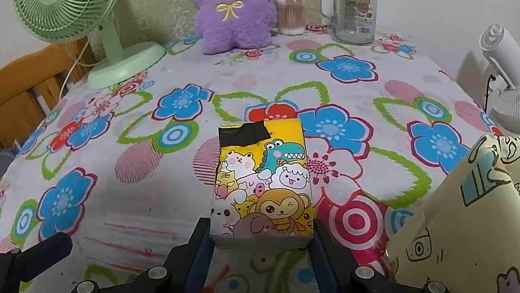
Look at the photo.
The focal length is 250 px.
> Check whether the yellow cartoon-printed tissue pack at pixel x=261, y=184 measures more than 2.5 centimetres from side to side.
yes
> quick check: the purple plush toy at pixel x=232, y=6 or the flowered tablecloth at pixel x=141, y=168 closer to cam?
The nearer one is the flowered tablecloth.
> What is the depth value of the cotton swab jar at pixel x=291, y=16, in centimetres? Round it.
Close to 40 centimetres.
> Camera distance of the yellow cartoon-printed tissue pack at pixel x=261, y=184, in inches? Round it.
5 inches, roughly.
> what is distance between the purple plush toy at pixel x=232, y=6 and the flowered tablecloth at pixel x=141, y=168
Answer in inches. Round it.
It's about 11 inches.
